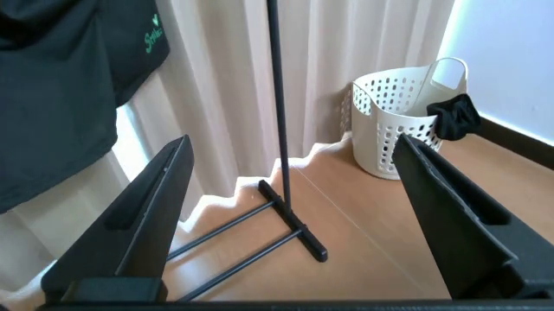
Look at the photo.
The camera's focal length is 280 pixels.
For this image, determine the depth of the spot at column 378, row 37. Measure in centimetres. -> approx. 110.2 centimetres
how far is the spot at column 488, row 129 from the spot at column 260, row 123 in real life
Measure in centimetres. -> approx. 105.4 centimetres
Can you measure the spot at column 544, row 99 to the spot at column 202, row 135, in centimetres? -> approx. 128.0 centimetres
